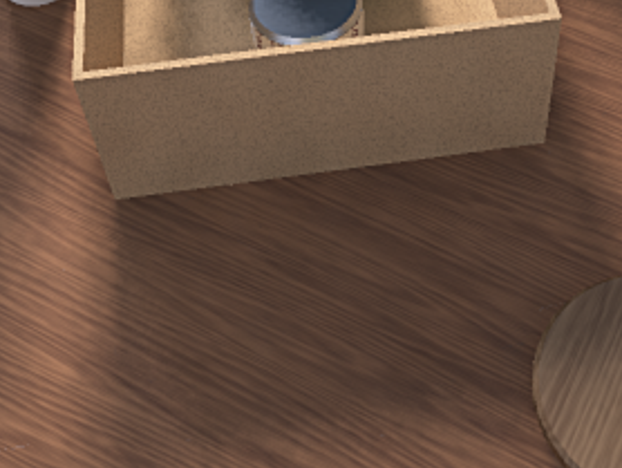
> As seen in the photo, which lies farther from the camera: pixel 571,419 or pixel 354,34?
pixel 354,34
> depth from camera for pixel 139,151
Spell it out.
seventy-two centimetres
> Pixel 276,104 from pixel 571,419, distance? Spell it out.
twenty-six centimetres
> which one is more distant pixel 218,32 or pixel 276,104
pixel 218,32
